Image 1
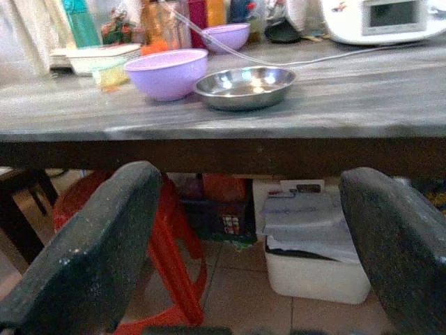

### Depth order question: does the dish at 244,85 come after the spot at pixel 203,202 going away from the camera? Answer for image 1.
no

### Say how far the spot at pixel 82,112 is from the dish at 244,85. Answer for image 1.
~11.1 in

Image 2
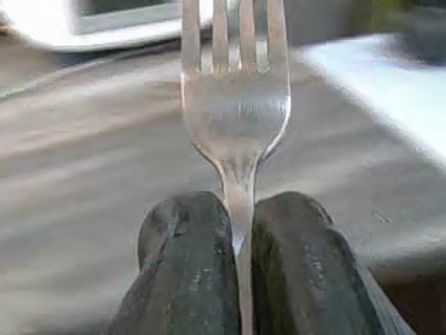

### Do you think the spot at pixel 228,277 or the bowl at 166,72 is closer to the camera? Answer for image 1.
the bowl at 166,72

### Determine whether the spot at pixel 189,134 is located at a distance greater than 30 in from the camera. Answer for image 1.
no

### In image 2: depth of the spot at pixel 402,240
~11.5 in

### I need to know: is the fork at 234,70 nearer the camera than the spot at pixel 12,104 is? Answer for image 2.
yes

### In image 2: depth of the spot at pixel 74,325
~10.3 in

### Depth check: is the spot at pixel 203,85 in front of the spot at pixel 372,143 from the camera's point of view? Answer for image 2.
yes

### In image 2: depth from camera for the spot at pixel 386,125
~16.3 in

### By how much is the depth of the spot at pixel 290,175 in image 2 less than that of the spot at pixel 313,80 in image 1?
4.6 in

